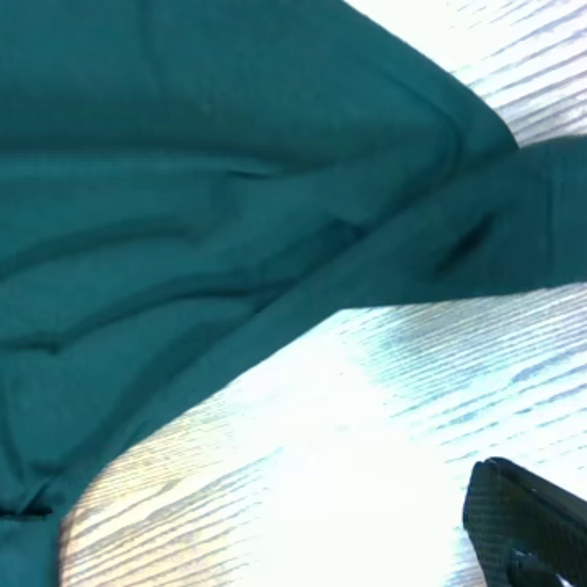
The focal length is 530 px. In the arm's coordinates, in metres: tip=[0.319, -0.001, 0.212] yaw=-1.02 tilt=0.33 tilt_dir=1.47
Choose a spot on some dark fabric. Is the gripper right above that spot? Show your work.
Dark fabric: pixel (150, 178)
Where the gripper would land: (323, 270)
Error right in the image ~ -0.105 m
Error up in the image ~ 0.049 m
Image right, in the arm's axes = (cos(yaw), sin(yaw)) = (cos(-1.02), sin(-1.02)) = (0.523, -0.852)
Image up, in the arm's axes = (-sin(yaw), cos(yaw)) = (0.852, 0.523)
Move = error right * image right + error up * image up = -0.105 * (0.523, -0.852) + 0.049 * (0.852, 0.523) = (-0.013, 0.115) m
Goal = tip + move = (0.319, -0.001) + (-0.013, 0.115) = (0.306, 0.114) m
Length of the move = sqrt((-0.013)**2 + 0.115**2) = 0.116 m
Lined up (within 0.02 m)? 0.116 >= 0.02, so no
